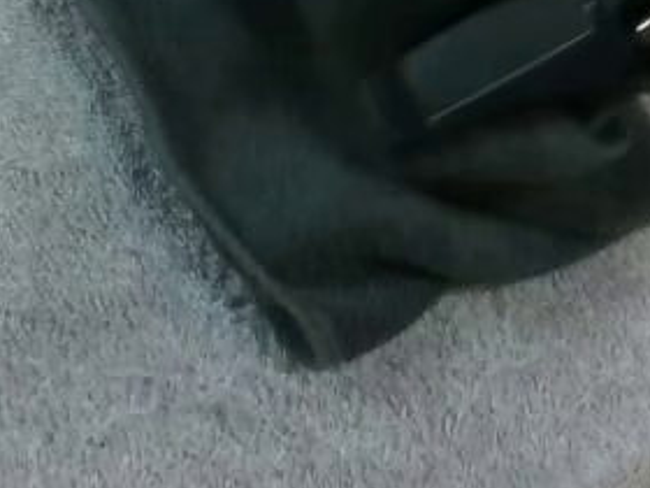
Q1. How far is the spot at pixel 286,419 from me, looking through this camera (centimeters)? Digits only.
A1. 35.8

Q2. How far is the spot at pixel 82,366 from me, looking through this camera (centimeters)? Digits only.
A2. 34.6

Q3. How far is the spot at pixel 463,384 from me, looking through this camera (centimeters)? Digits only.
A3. 37.9

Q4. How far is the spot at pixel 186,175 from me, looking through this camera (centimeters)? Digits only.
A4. 36.5

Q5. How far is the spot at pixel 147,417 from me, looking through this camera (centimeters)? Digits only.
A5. 34.6

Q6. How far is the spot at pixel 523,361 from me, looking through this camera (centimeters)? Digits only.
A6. 38.8

